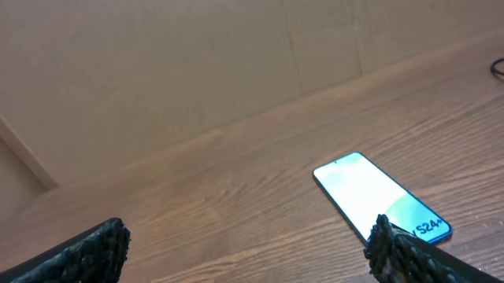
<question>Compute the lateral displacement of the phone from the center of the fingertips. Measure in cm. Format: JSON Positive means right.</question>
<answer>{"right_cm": 13.4}</answer>
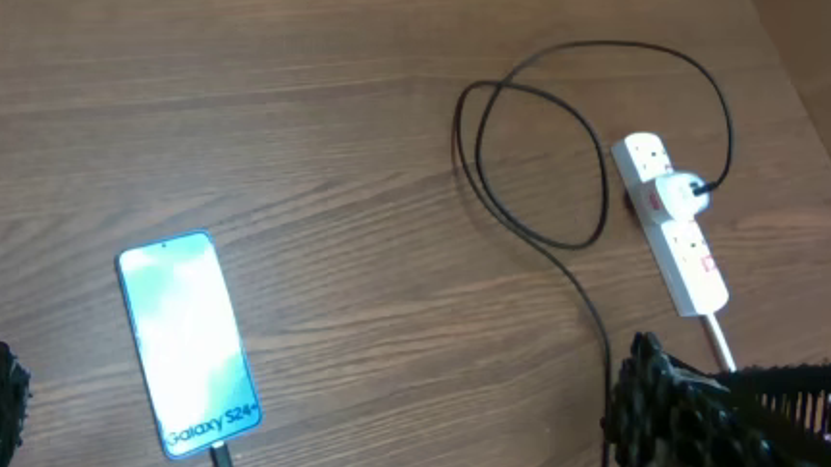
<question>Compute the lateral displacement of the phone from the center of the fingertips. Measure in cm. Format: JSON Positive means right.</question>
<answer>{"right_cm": -10.9}</answer>
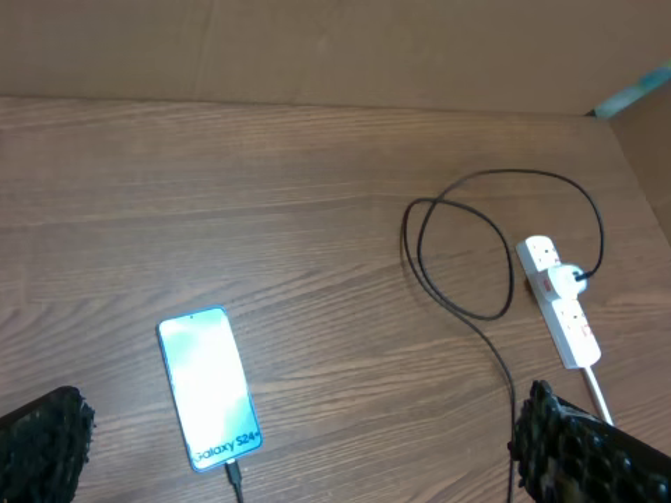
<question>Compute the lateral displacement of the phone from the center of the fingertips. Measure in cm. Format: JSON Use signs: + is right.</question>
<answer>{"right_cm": -11.3}</answer>
